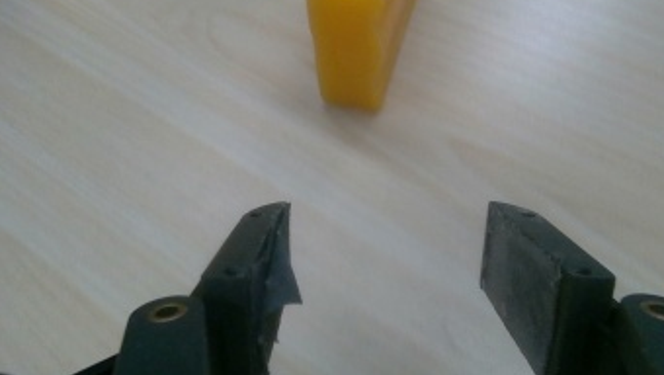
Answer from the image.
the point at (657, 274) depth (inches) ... 6.4
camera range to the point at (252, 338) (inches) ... 2.8
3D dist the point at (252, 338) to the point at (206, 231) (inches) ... 4.6
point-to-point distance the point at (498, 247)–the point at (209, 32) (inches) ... 8.2
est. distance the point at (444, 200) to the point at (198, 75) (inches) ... 5.6
